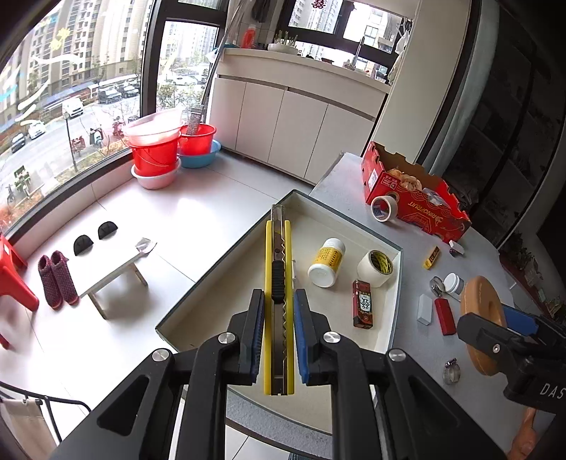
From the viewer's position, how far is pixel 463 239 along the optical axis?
496mm

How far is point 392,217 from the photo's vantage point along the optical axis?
0.398 metres

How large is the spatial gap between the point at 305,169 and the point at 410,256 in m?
1.142

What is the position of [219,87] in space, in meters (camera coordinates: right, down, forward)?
(-0.417, -1.112, 1.236)

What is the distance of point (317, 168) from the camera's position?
4.411 ft

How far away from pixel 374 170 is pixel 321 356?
0.482m

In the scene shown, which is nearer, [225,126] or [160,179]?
[160,179]

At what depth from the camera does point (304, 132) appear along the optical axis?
121.9 cm

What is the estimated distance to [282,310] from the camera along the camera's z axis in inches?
4.53

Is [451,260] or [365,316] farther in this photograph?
[451,260]

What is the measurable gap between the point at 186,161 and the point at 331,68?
3.561 feet

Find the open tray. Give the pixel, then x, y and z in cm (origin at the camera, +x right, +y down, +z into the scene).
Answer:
(242, 280), at (-4.1, 4.4, 24.6)

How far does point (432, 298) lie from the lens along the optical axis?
0.984 feet

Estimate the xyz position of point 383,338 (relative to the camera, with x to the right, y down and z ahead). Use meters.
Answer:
(0.123, 0.112, 0.213)

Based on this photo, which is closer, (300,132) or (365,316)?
(365,316)

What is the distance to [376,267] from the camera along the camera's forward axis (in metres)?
0.302

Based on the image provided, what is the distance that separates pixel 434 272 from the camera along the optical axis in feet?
1.147

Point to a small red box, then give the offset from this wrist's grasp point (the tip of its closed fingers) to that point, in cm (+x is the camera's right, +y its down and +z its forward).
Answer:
(362,305), offset (10.5, 4.3, 11.5)

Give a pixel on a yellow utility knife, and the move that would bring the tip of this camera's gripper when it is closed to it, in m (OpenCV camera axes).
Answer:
[279, 282], offset (0.001, -0.011, -0.006)

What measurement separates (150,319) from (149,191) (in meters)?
0.807
